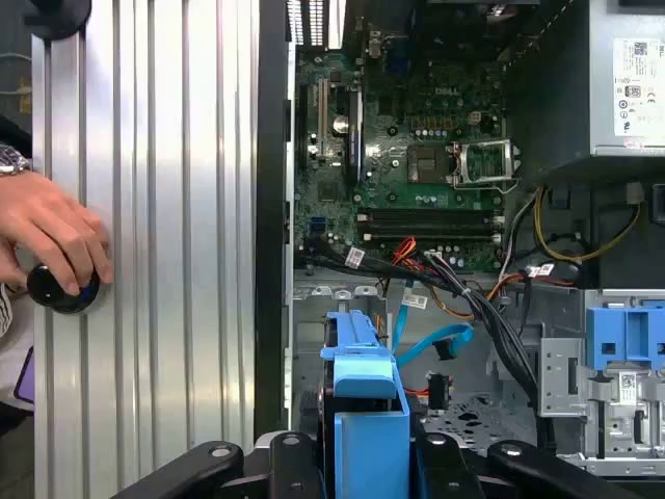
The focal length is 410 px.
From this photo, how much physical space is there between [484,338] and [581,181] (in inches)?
7.80

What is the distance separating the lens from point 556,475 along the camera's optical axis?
0.318ft

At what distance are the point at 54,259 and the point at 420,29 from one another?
1.377 feet

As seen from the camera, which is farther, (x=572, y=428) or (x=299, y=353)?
(x=299, y=353)

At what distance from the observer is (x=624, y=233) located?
410 millimetres

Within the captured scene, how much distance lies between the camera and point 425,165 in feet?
1.511

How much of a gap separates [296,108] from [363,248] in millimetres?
172

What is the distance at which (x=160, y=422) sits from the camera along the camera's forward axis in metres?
0.469

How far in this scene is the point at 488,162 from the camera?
0.461 metres

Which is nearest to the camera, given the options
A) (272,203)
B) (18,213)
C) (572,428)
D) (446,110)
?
(272,203)

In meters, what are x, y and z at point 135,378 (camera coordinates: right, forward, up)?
(-0.223, 0.470, -0.143)

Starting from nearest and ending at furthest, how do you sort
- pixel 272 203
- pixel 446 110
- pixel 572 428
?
pixel 272 203 → pixel 572 428 → pixel 446 110

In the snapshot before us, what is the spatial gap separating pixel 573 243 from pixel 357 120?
0.288m

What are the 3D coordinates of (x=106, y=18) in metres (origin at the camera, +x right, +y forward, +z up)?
(-0.261, 0.476, 0.276)

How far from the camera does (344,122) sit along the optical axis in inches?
17.86

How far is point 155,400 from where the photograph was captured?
47.4cm

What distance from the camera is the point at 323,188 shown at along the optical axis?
0.457m

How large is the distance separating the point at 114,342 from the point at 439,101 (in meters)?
0.459

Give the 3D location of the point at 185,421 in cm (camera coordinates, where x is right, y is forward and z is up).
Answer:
(-16.5, 47.0, -19.2)

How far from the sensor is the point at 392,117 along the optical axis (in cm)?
46.2

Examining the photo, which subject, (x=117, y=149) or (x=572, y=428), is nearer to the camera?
(x=572, y=428)

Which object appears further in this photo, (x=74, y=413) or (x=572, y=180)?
(x=74, y=413)

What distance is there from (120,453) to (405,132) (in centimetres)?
49.0
